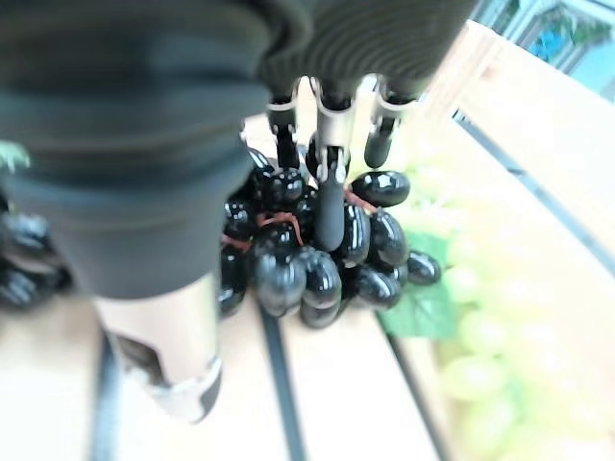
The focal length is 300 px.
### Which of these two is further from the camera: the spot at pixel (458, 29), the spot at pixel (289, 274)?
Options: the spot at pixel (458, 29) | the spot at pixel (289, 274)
the spot at pixel (289, 274)

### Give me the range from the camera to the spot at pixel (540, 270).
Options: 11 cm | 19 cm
19 cm

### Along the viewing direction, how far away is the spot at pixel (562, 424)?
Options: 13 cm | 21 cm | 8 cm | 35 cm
13 cm

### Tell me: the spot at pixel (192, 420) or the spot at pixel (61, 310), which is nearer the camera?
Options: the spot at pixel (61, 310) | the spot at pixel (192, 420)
the spot at pixel (192, 420)

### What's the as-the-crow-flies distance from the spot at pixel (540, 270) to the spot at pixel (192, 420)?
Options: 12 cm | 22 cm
22 cm

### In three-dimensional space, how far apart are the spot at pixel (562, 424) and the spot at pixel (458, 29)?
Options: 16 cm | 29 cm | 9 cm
16 cm

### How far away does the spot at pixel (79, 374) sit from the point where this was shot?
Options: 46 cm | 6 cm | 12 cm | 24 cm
12 cm

